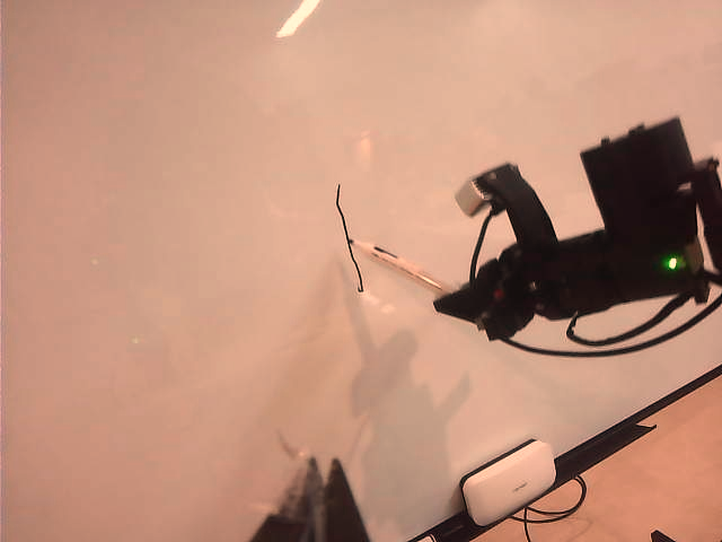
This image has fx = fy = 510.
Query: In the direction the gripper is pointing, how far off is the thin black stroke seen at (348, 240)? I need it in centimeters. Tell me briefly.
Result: Roughly 42.3 centimetres.
